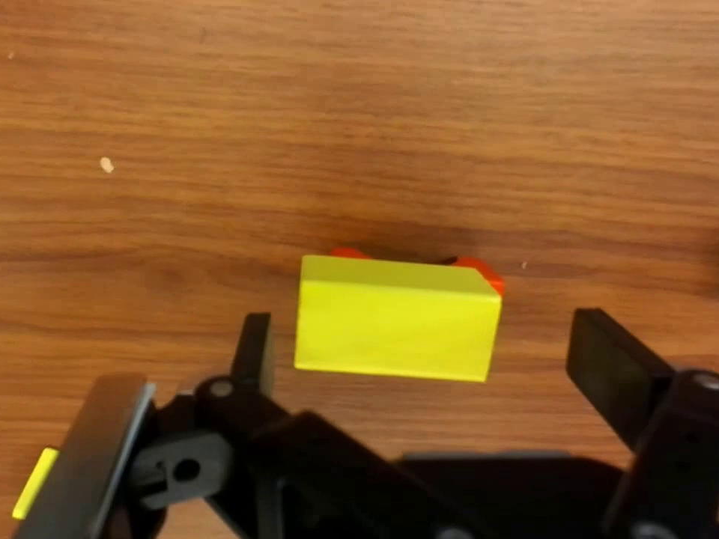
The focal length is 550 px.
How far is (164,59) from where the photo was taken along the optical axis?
0.615ft

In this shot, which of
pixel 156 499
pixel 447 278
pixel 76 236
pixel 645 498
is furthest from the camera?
pixel 76 236

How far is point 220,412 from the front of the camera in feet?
0.34

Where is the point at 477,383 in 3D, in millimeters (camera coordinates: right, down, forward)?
(50, 49, 236)

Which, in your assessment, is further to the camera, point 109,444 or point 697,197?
point 697,197

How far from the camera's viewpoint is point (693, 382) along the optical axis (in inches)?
4.71

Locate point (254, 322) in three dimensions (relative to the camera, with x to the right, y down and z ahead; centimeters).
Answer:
(-2.8, 1.4, 14.3)

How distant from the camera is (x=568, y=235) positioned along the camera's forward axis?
217 mm

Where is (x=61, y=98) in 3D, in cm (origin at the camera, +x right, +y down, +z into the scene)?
(-10.5, -6.0, 18.9)

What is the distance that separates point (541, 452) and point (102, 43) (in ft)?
0.79

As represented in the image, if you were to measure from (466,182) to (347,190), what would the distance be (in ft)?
0.15

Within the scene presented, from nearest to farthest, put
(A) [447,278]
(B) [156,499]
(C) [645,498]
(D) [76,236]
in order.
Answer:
(C) [645,498], (B) [156,499], (A) [447,278], (D) [76,236]

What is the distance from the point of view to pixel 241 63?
0.621 ft

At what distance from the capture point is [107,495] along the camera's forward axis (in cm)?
8.2

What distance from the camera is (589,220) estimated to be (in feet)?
0.71

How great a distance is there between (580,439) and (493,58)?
16.6cm

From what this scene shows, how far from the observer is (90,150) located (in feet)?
0.64

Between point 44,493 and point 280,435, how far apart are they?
3.7 cm

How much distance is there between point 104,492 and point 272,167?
0.14 metres

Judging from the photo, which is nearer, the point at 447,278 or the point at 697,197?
the point at 447,278

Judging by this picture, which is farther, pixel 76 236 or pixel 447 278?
pixel 76 236

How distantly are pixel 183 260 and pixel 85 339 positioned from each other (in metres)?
0.05

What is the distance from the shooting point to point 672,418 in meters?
0.10
